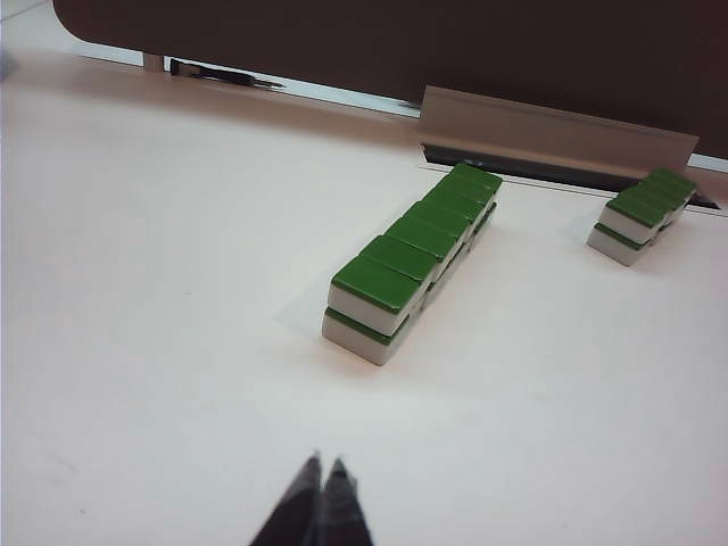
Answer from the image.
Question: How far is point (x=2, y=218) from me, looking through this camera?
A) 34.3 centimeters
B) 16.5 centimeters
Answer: A) 34.3 centimeters

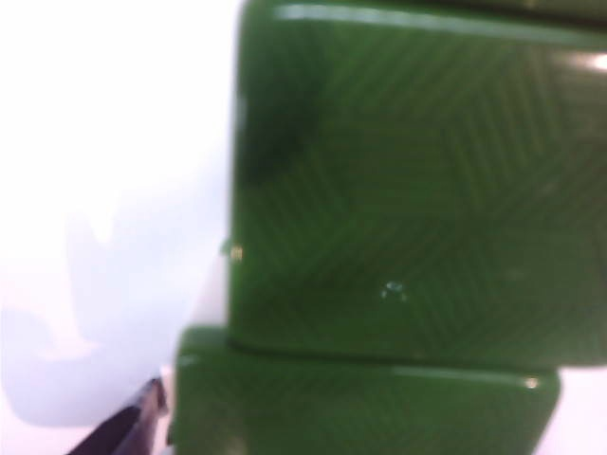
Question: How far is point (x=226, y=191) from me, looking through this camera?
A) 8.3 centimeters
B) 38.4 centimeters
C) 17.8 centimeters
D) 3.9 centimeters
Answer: A) 8.3 centimeters

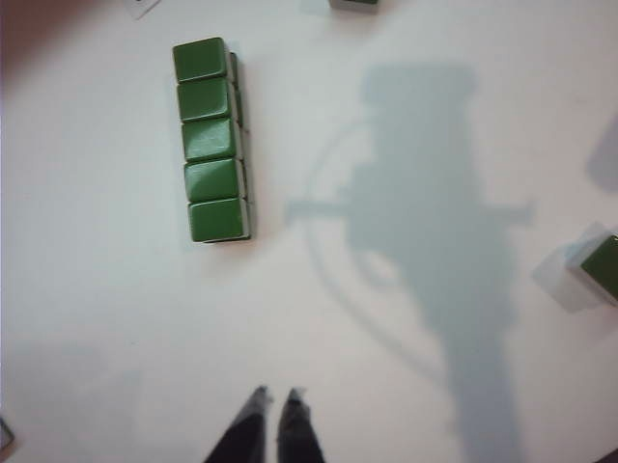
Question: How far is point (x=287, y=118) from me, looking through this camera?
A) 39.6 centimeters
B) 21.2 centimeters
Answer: A) 39.6 centimeters

